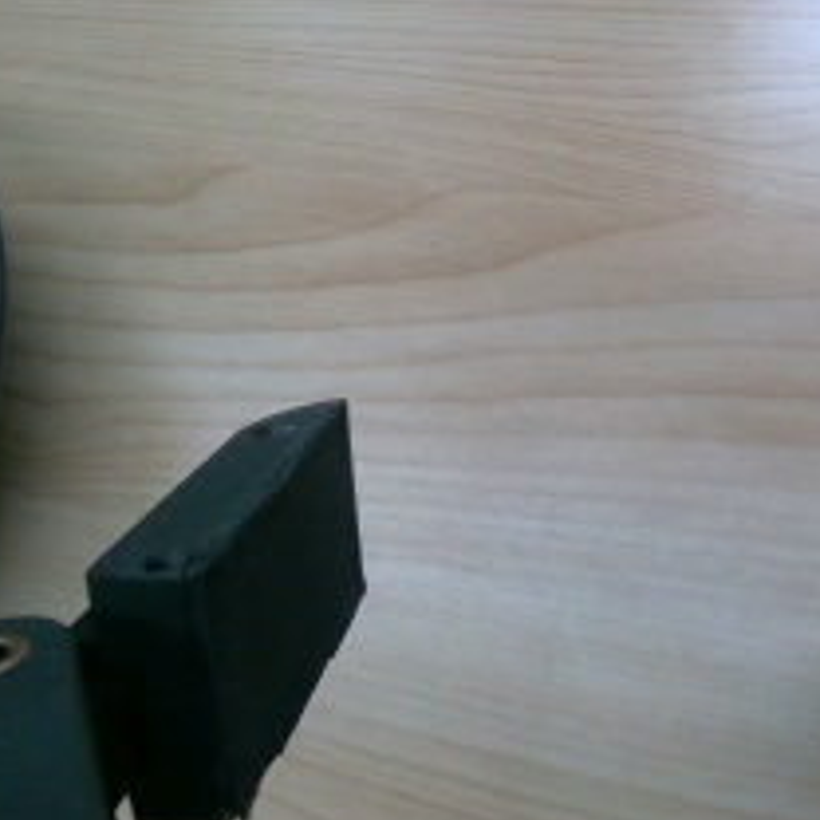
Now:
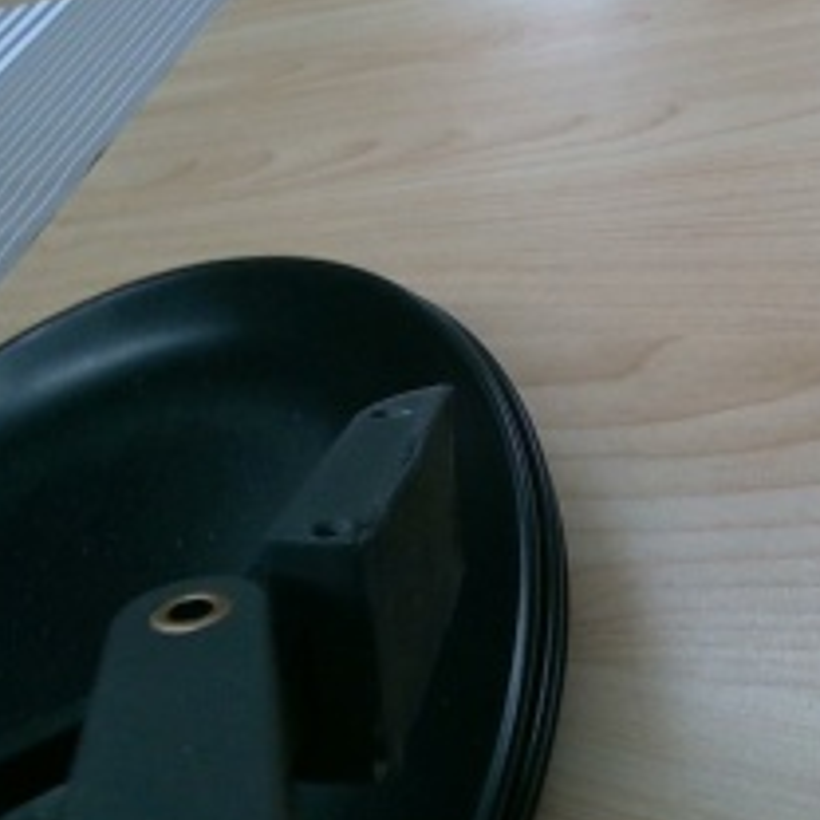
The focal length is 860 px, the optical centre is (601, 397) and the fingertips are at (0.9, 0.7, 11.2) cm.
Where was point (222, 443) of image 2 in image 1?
out of view
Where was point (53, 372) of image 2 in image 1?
out of view
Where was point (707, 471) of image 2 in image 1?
[232, 307]
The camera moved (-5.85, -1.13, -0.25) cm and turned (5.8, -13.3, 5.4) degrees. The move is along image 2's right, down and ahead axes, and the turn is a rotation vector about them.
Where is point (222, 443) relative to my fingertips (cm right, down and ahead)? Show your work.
In image 1: out of view, so can't triangulate
Depth by eye: about 21.9 cm
Right of the camera = (x - centre x) * depth / focal length = (222 - 601) * 21.9 / 860 = -9.7 cm
Down from the camera = (y - centre y) * depth / focal length = (443 - 397) * 21.9 / 860 = 1.2 cm
Offset = (right, down, depth) - fingertips = (-9.7, 1.2, 21.9) - (0.9, 0.7, 11.2) = (-10.6, 0.5, 10.7) cm
Between the fingers? no
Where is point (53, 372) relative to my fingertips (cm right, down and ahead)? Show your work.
In image 1: out of view, so can't triangulate
Depth by eye: about 23.3 cm
Right of the camera: about -15.0 cm
Down from the camera: about -0.7 cm
Offset = (right, down, depth) - fingertips = (-15.0, -0.7, 23.3) - (0.9, 0.7, 11.2) = (-15.9, -1.4, 12.1) cm
Between the fingers? no
